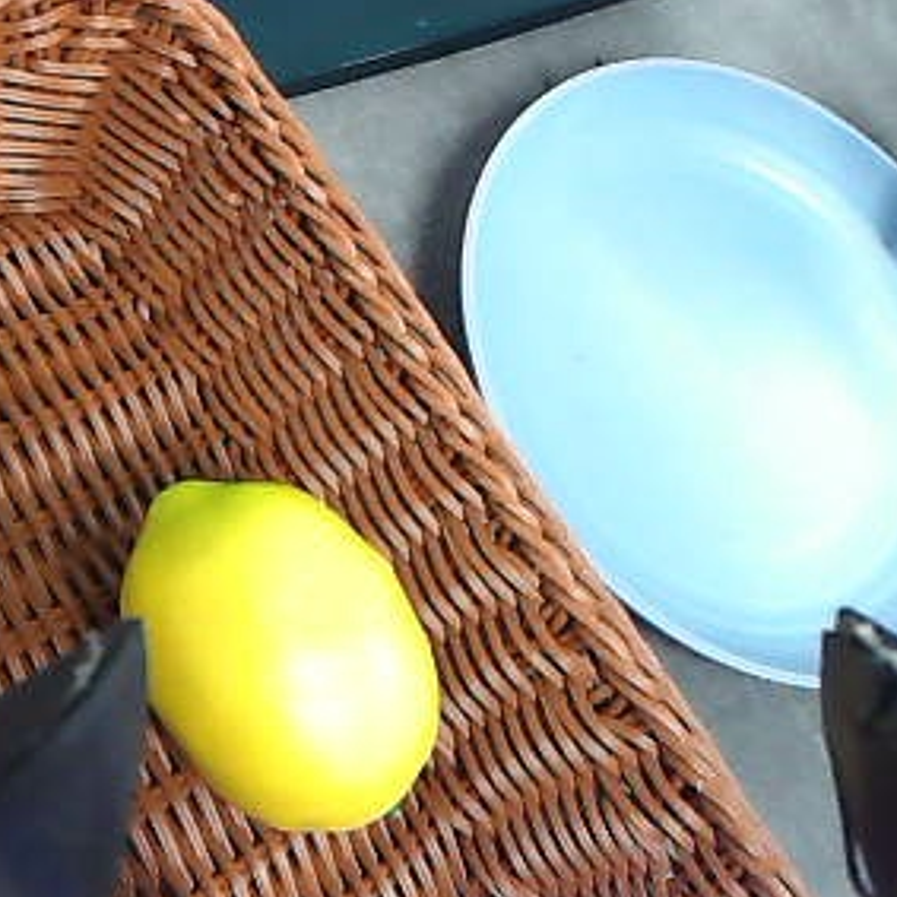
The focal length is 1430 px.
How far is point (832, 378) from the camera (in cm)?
46.4
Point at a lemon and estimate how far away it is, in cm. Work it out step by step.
Pixel: (293, 673)
Endpoints: (194, 479), (365, 822)
Size in pixels = sqrt((365 - 194)**2 + (822 - 479)**2) = 383 px
True size ~ 7.8 cm
Depth = focal length * true size / size in pixels = 1430 * 7.8 / 383 = 29.1 cm
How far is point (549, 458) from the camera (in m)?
0.402
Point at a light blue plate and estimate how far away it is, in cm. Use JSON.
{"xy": [771, 410], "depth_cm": 44.7}
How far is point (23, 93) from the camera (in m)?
0.334
